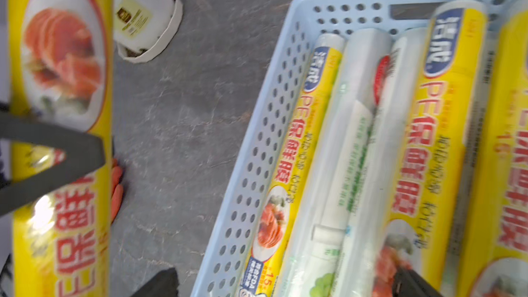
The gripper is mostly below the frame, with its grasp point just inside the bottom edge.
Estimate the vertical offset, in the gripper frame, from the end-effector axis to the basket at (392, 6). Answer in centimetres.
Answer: Up by 10.1 centimetres.
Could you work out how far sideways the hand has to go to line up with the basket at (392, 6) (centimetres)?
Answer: Right by 10.3 centimetres.
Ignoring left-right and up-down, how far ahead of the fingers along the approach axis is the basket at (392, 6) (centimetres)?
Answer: 20.1 centimetres.
